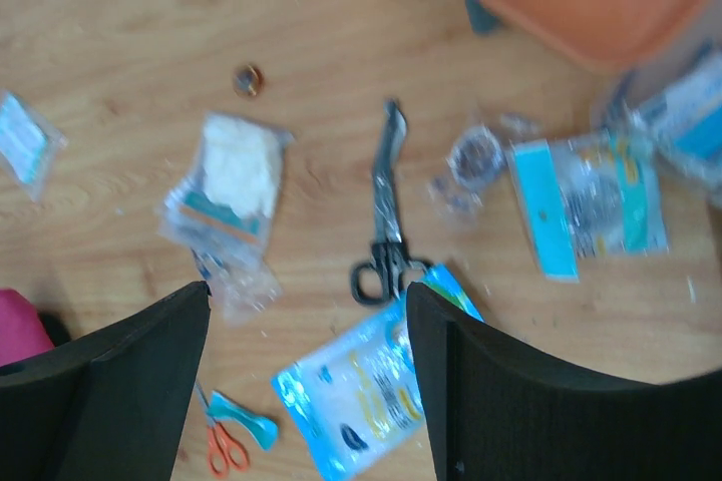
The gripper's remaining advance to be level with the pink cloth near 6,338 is 124mm.
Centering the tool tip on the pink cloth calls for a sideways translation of 322mm to the left.
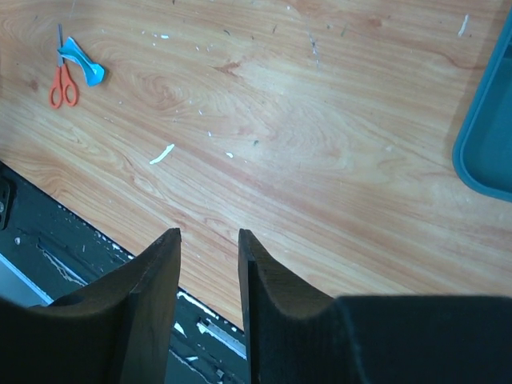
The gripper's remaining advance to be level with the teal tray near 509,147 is 67mm.
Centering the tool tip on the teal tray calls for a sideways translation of 174mm to the right.
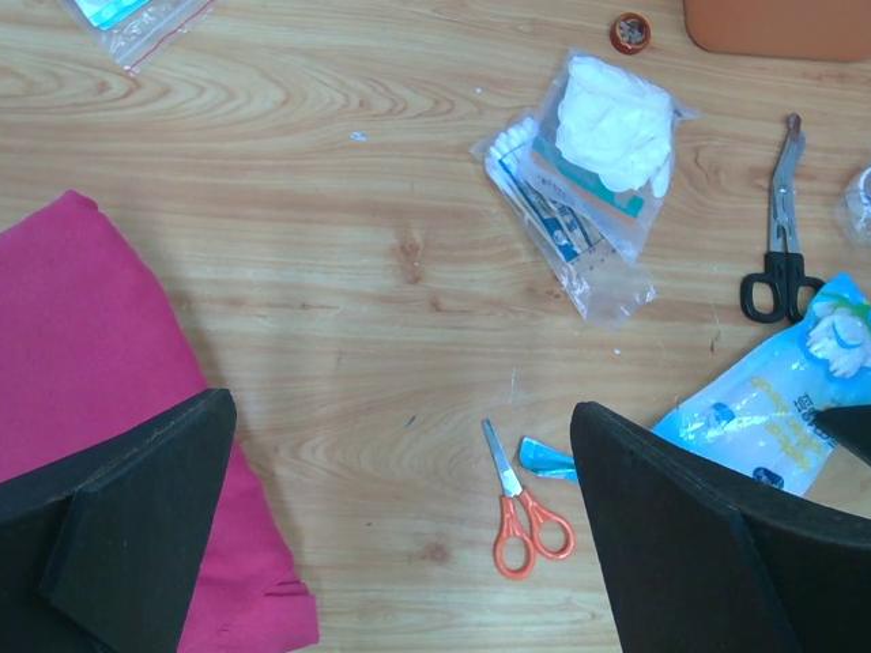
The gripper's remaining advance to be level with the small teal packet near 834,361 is 142mm.
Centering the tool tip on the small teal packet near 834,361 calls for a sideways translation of 267mm to the right.
